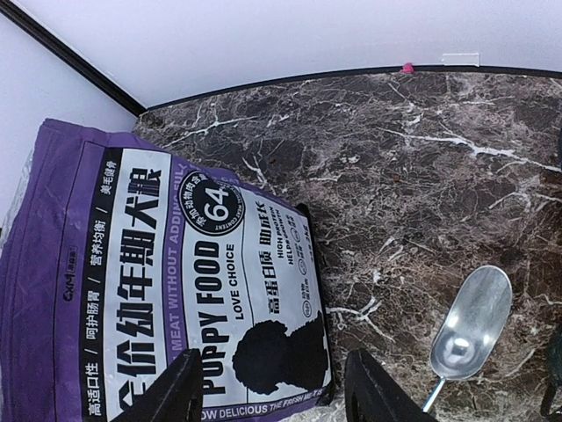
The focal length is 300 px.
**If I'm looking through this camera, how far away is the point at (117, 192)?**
208mm.

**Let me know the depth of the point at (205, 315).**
210mm.

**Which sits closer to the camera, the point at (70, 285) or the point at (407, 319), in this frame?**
The point at (70, 285).

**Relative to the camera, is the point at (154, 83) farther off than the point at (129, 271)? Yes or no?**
Yes.

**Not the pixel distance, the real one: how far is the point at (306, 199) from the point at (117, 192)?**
265mm.

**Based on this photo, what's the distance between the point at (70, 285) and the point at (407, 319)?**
317mm.

